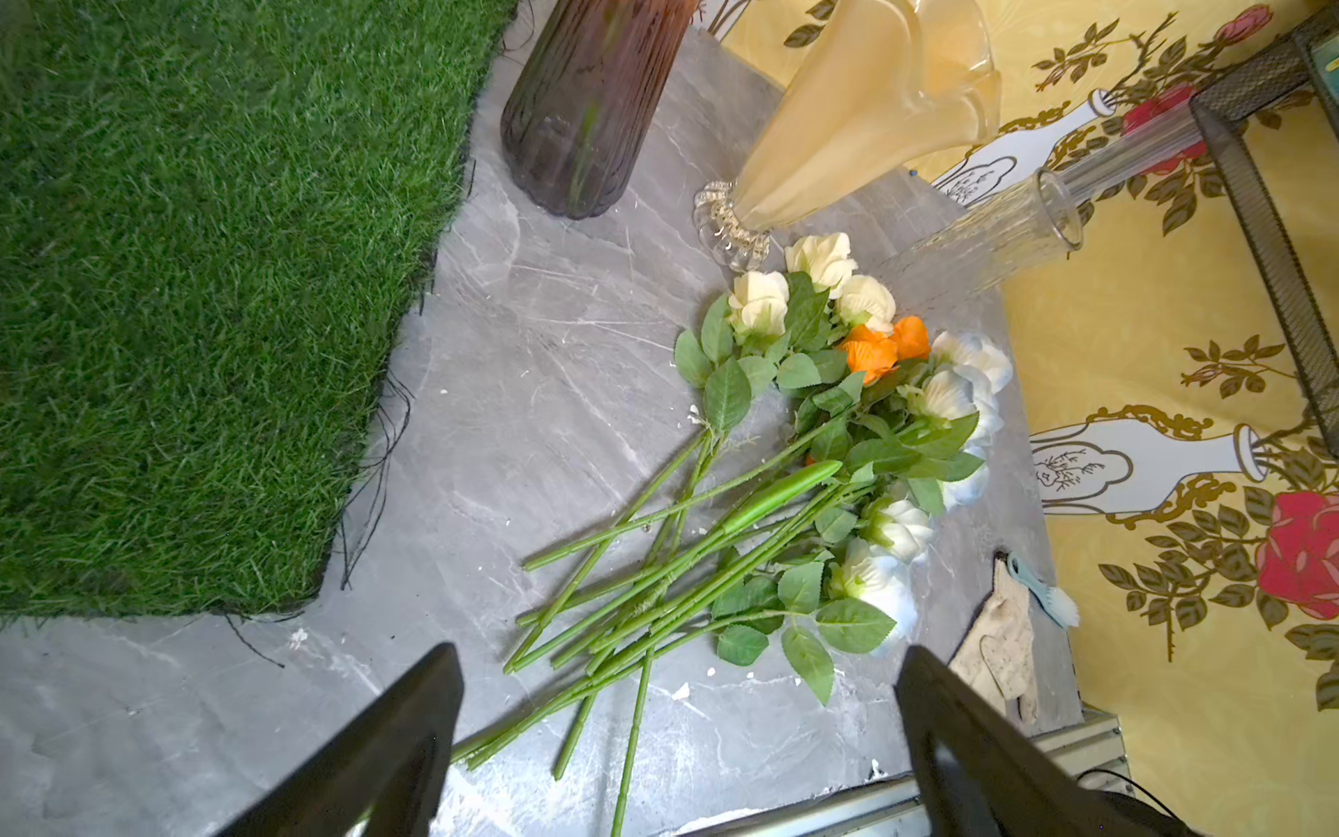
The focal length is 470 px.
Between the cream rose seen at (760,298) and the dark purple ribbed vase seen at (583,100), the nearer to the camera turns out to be the dark purple ribbed vase.
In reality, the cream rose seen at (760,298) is 2 inches wide.
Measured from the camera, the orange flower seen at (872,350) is 18 inches away.
